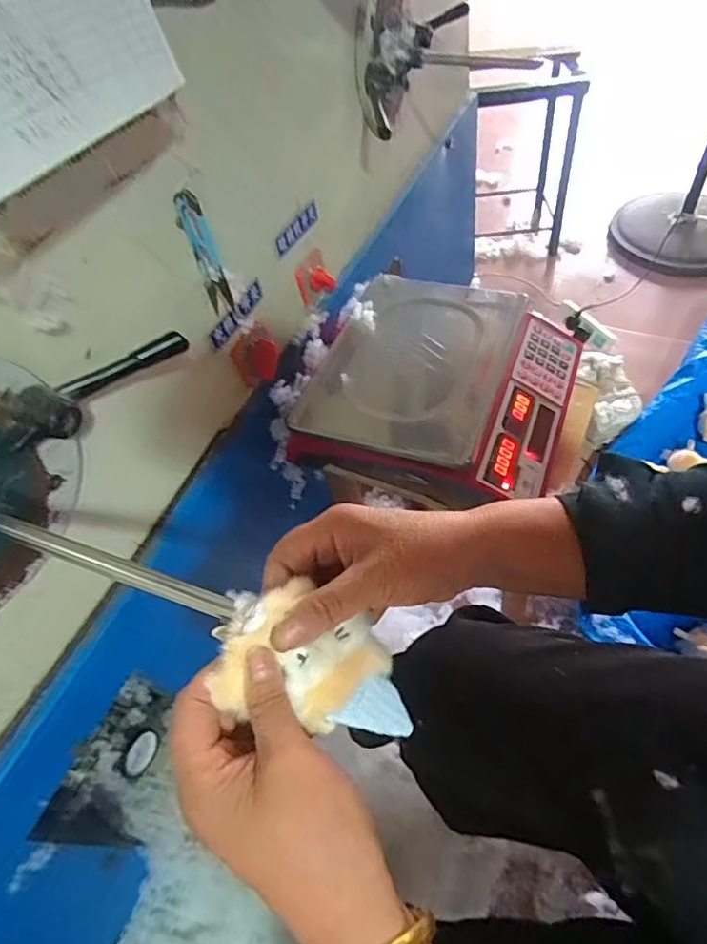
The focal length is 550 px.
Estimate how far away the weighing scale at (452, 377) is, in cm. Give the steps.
Endpoints: (298, 394), (572, 394)
Actual size ≈ 36.4 cm
Size in pixels = 572 - 298 = 274 px
Depth = focal length × actual size / size in pixels = 550 × 36.4 / 274 = 73.1 cm
